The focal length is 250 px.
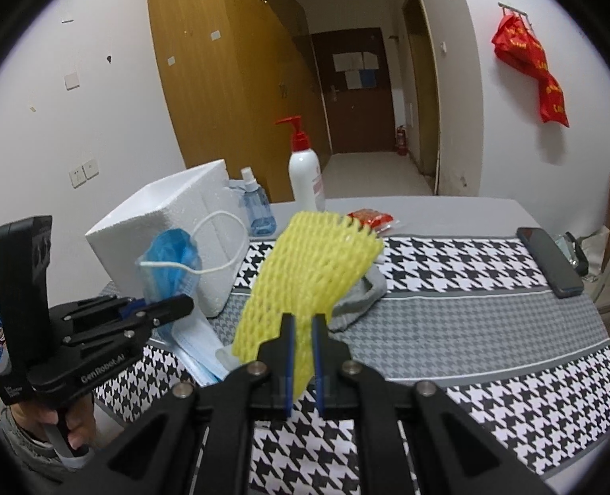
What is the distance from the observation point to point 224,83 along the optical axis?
1121 millimetres

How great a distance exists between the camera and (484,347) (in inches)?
7.28

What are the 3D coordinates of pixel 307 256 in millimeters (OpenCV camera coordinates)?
(1, 5, 140)

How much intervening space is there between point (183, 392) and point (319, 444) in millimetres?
157

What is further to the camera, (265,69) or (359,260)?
(265,69)

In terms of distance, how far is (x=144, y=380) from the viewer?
0.220 meters

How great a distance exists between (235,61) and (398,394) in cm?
152.3

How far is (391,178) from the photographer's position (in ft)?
8.267

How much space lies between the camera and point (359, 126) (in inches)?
131.01

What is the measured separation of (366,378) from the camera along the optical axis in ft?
0.234

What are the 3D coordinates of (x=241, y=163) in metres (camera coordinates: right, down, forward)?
(-0.393, -0.528, 1.434)

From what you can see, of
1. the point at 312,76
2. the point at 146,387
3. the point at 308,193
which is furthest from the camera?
the point at 312,76

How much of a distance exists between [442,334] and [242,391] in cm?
22.7

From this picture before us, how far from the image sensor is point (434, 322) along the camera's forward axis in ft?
0.752

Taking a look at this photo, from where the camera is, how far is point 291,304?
0.434ft

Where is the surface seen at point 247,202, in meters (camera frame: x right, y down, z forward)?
(-0.101, -0.079, 0.413)

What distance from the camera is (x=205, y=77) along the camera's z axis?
1.105m

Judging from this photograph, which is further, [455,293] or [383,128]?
[383,128]

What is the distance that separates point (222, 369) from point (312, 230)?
0.120 m

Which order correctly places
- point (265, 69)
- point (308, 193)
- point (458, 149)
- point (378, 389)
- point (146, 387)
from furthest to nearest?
point (265, 69)
point (458, 149)
point (308, 193)
point (146, 387)
point (378, 389)

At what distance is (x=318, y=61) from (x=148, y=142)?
2932 millimetres

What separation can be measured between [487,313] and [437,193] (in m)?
2.045
